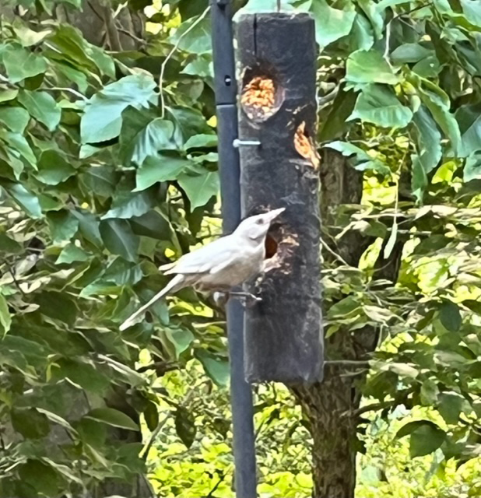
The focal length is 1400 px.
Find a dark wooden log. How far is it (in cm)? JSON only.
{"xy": [286, 187], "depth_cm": 172.1}
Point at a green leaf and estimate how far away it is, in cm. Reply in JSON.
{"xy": [424, 150], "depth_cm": 155.6}
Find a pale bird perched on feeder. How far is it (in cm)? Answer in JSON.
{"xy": [219, 262], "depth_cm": 152.5}
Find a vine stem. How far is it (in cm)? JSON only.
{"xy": [172, 54], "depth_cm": 178.2}
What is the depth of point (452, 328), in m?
2.283
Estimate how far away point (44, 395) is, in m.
2.162
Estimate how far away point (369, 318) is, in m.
2.318
